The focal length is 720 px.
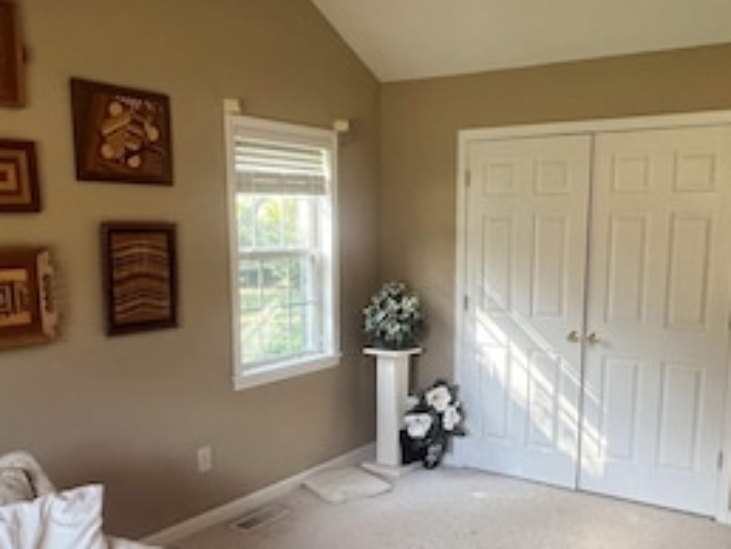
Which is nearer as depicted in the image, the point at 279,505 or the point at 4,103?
the point at 4,103

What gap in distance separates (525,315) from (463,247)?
0.58 metres

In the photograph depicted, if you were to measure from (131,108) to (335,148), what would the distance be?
141 centimetres

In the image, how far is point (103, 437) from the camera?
10.3ft

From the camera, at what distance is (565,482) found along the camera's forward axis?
4114 mm

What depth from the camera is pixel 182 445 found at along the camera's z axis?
348 cm

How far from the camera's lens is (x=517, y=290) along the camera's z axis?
426 centimetres

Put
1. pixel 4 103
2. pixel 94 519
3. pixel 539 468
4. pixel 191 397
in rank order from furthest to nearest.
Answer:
pixel 539 468
pixel 191 397
pixel 4 103
pixel 94 519

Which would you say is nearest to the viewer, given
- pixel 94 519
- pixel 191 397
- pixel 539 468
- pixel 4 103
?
pixel 94 519

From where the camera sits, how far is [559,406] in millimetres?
4122

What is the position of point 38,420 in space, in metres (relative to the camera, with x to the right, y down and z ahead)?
(-1.29, 0.60, 2.91)

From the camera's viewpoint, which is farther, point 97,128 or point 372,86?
point 372,86

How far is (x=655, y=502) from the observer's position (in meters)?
3.79

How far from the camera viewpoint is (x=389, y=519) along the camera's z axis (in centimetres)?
366

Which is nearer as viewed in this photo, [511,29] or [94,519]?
[94,519]

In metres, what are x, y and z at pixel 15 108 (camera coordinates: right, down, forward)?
(-1.29, -0.59, 2.85)

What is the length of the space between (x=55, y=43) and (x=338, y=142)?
176cm

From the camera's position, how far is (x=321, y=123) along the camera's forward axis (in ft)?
13.9

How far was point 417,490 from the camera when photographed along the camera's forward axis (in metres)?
4.07

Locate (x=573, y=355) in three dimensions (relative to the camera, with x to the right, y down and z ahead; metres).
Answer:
(1.22, 0.49, 4.06)

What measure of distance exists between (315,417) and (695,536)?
2.18 metres

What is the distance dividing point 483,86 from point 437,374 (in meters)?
1.80

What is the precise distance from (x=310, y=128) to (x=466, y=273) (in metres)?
1.27
